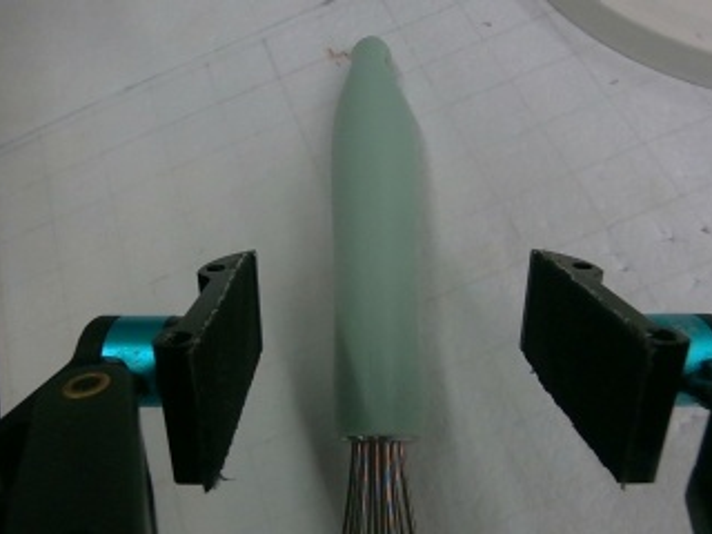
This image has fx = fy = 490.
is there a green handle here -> Yes
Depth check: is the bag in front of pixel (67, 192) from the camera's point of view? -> Not in frame
